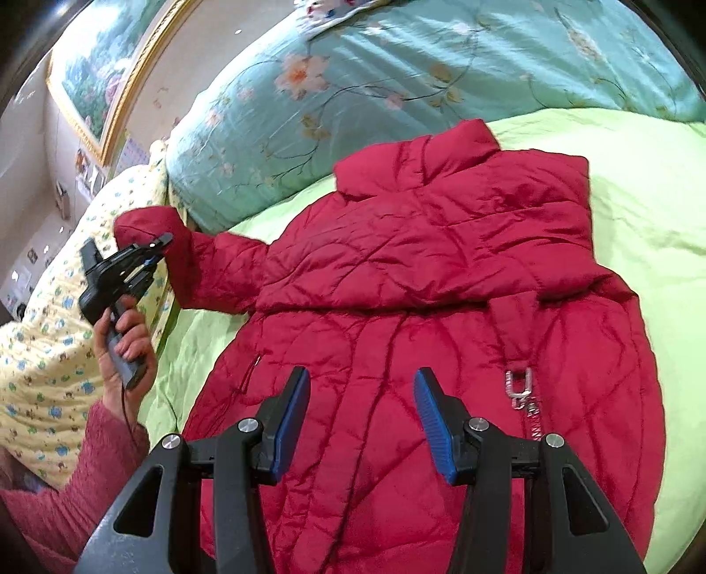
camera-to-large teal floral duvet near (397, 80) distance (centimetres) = 34.5
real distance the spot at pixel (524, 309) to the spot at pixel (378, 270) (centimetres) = 14.8
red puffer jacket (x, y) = (424, 283)
